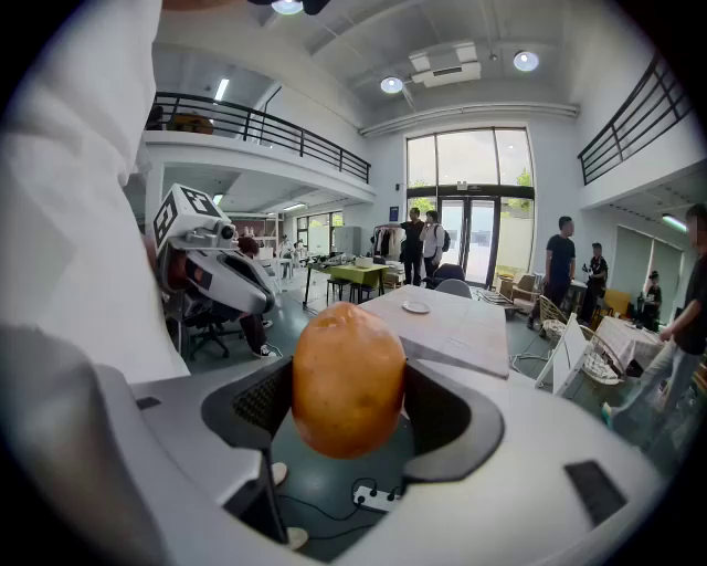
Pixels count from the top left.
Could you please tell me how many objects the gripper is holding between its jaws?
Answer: The gripper is holding one object.
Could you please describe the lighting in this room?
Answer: Bright, with daylight and ceiling lights
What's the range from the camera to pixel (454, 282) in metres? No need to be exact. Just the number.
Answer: 1.4
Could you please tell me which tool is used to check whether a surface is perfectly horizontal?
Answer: A spirit level
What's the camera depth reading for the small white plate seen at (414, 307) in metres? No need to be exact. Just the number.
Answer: 0.9
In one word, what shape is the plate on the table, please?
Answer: Round
